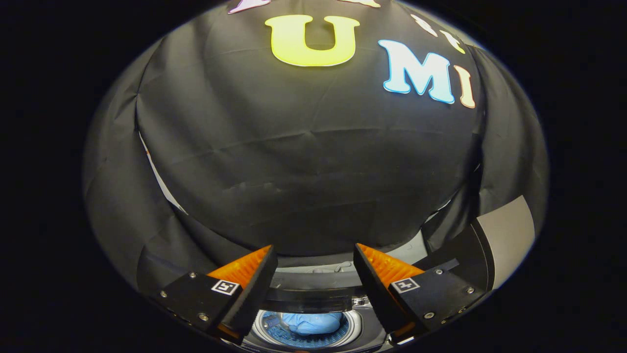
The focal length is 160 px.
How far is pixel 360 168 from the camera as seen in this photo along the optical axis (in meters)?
0.586

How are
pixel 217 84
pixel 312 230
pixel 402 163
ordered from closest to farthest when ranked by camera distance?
pixel 217 84 < pixel 402 163 < pixel 312 230

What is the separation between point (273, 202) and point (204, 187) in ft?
0.923

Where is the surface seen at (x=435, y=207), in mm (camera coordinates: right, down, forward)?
(795, 187, 849)

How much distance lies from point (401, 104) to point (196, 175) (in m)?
0.777

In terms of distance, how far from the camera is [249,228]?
2.194 ft

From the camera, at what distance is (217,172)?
484 mm

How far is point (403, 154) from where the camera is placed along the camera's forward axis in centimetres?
56.7

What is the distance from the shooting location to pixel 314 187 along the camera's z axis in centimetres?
60.9

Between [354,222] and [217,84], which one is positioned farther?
[354,222]

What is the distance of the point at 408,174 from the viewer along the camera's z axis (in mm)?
633

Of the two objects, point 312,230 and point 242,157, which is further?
point 312,230

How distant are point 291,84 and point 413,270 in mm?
515

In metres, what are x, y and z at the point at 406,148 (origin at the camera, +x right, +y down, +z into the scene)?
(0.357, -0.159, 0.550)

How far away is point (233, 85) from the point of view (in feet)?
1.092

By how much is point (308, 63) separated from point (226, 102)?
0.274 m

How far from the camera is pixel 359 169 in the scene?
589 mm

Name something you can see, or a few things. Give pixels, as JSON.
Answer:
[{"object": "light blue garment", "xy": [312, 323]}]
